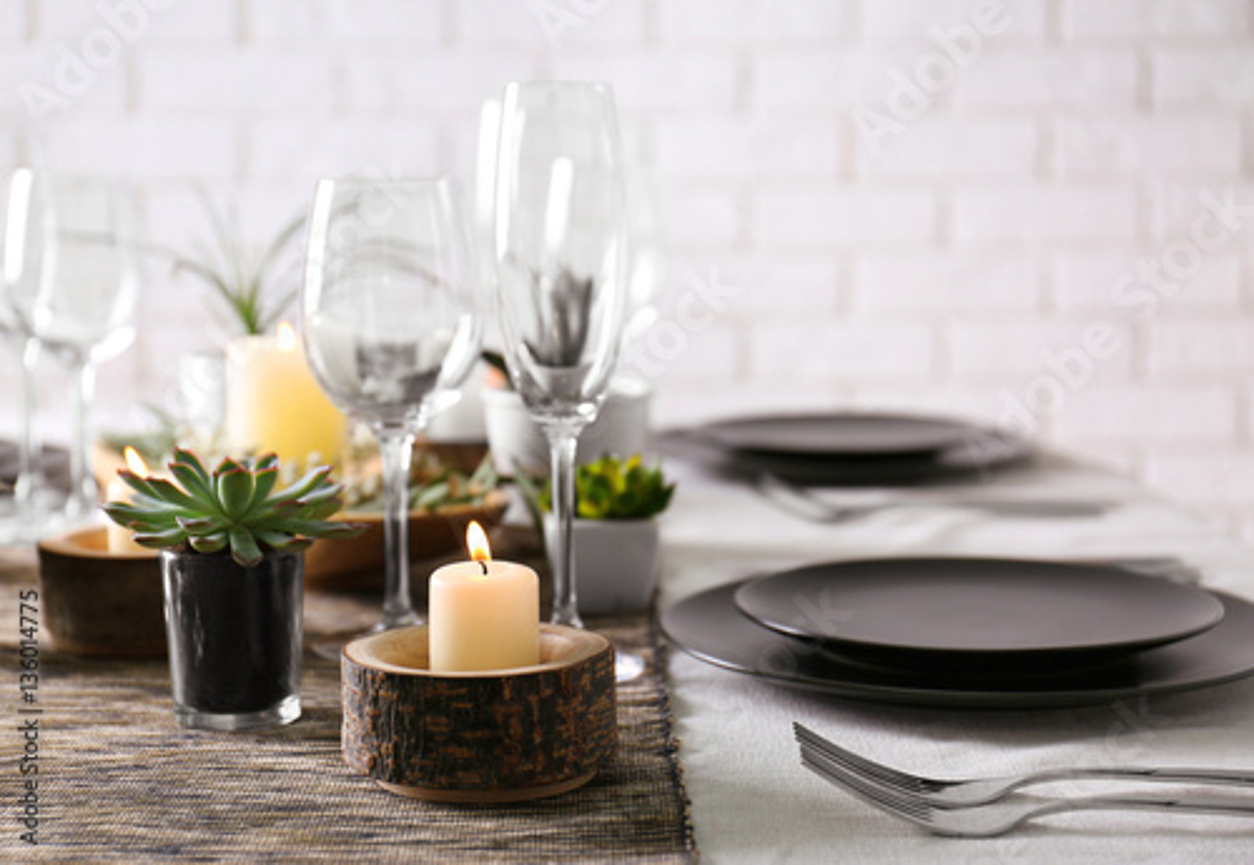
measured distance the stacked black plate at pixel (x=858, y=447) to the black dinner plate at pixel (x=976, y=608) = 47.1 centimeters.
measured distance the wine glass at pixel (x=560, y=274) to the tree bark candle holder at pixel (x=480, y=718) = 20.4 centimeters.
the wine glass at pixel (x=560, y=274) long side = 21.3 centimeters.
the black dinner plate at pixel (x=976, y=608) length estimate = 20.4 centimeters.
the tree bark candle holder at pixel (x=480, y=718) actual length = 9.4 centimeters.
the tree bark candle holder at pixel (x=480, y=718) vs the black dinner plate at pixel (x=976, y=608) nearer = The tree bark candle holder.
